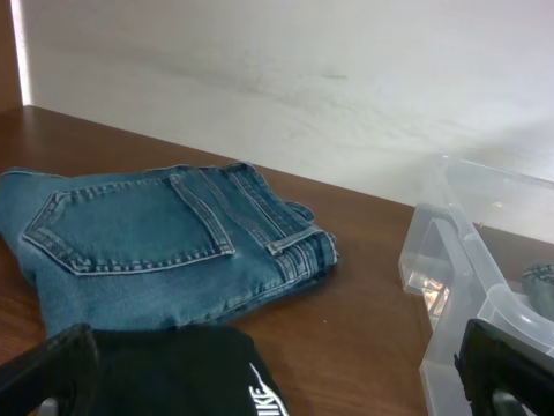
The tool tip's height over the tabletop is 18.0 centimetres.
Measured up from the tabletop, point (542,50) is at 26.1 centimetres.
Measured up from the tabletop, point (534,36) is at 27.5 centimetres.
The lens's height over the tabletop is 25.5 centimetres.
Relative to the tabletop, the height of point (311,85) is 14.8 centimetres.
